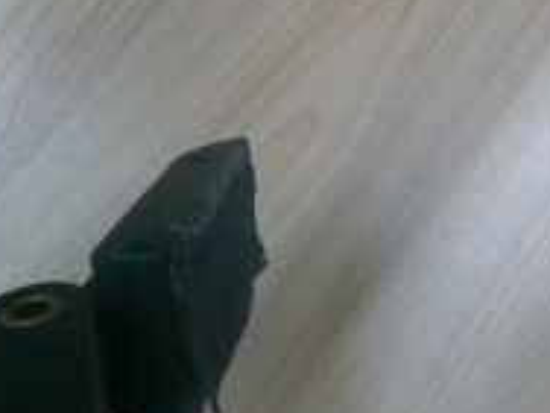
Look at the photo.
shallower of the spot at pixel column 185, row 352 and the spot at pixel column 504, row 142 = spot at pixel column 185, row 352
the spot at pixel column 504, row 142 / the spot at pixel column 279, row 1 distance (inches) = 2.9
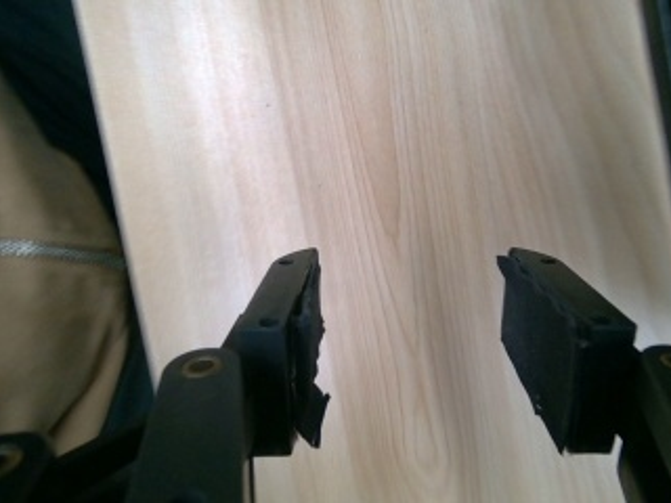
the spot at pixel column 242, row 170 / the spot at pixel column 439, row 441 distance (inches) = 5.9
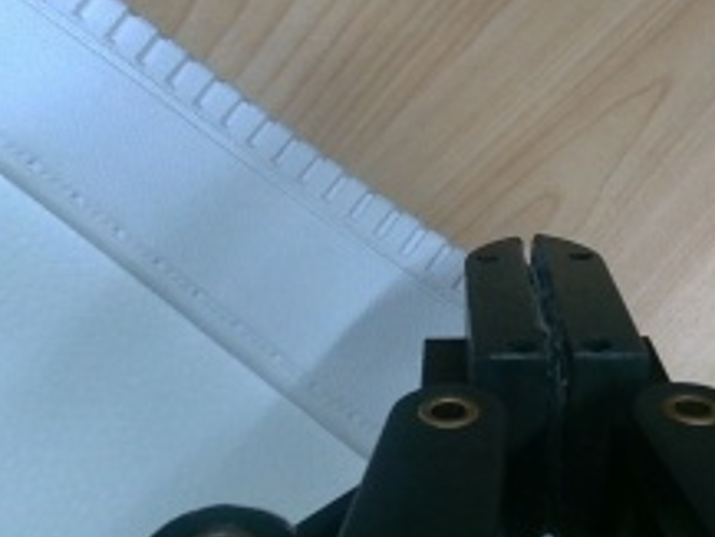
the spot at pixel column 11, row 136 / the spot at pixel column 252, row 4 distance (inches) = 2.8
